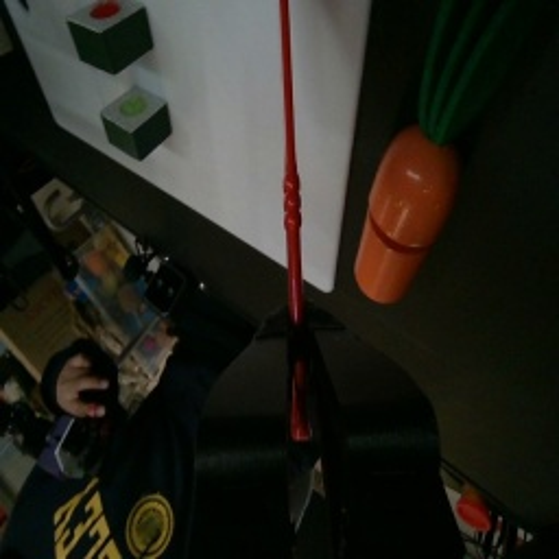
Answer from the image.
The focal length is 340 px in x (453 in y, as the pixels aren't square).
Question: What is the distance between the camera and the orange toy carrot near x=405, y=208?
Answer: 15.5 cm

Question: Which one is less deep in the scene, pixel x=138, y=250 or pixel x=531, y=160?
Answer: pixel x=531, y=160

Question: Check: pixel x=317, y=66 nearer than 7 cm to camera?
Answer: no

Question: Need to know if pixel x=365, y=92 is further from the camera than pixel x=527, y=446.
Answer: no

